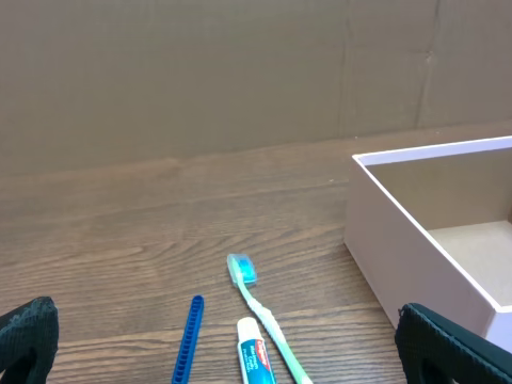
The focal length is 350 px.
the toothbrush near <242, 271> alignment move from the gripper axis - Right by 1.2 cm and down by 14.0 cm.
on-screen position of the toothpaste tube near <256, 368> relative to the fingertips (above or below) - Below.
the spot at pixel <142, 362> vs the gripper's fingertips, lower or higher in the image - Lower.
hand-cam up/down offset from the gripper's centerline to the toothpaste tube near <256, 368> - Down by 13.9 cm.
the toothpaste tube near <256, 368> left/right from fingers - Right by 1.8 cm.
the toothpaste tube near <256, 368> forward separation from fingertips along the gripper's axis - 8.9 cm.
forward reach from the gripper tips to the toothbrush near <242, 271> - 19.3 cm.
